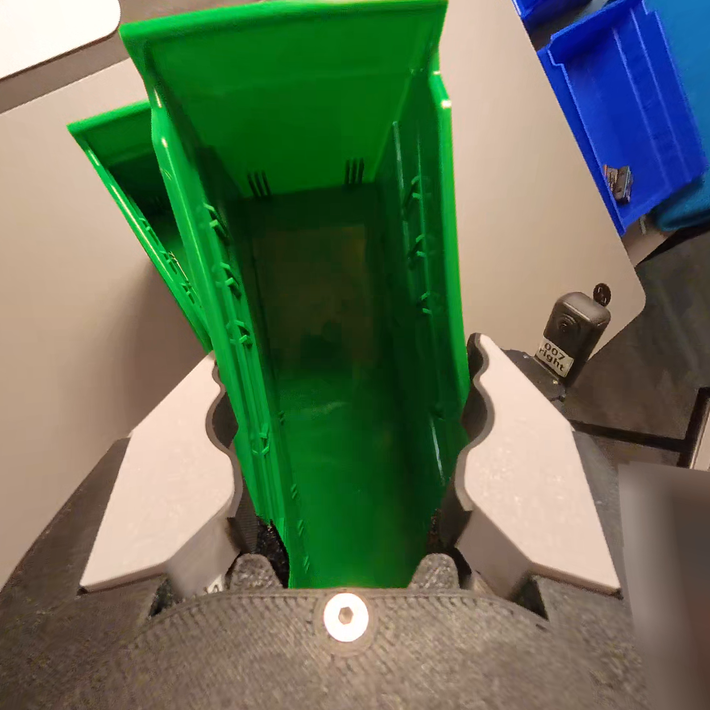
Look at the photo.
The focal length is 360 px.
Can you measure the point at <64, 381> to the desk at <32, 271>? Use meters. 0.102 m
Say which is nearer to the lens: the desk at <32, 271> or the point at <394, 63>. the point at <394, 63>
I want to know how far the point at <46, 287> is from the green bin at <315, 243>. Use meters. 0.276 m
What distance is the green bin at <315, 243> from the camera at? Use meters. 0.218 m
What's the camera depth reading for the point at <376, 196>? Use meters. 0.218 m
